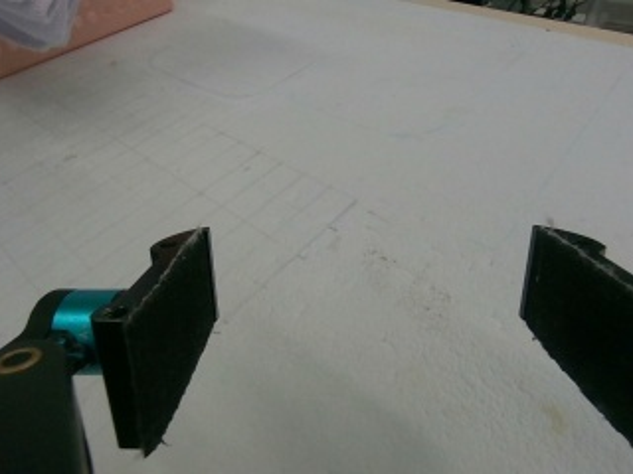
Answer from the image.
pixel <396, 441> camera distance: 14.9 cm.
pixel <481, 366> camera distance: 16.4 cm.
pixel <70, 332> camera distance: 7.5 cm.
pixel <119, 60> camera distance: 39.5 cm.
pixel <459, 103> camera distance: 29.0 cm.
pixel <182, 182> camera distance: 26.0 cm.
